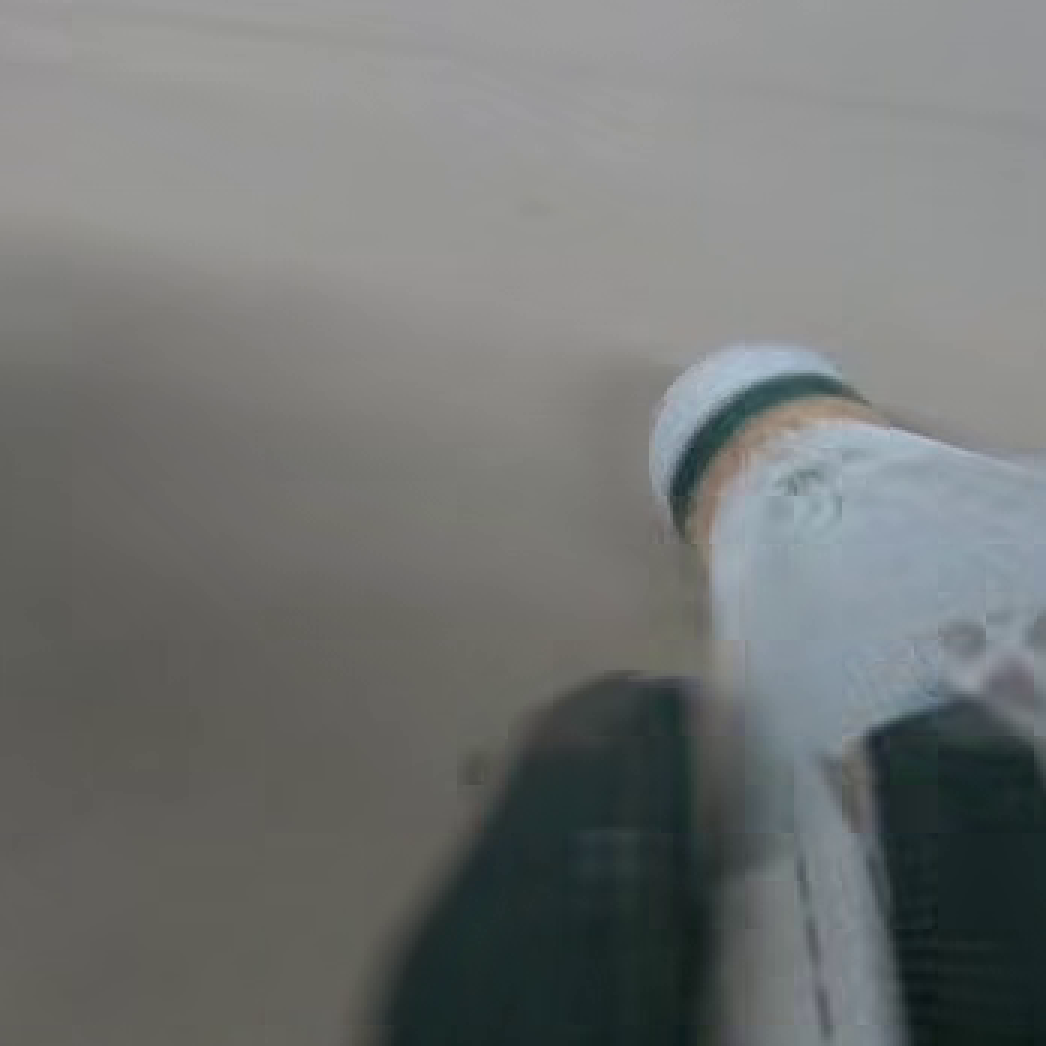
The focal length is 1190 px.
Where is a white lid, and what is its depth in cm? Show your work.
Location: (725, 374)
Edge pixels: (651, 454), (797, 348)
Size in pixels = sqrt((797 - 651)^2 + (454 - 348)^2) = 180 px
Real size: about 2.2 cm
Depth = focal length * real size / size in pixels = 1190 * 2.2 / 180 = 14.5 cm
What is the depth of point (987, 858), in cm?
7.0
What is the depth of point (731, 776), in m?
0.092
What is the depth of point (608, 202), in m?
0.179
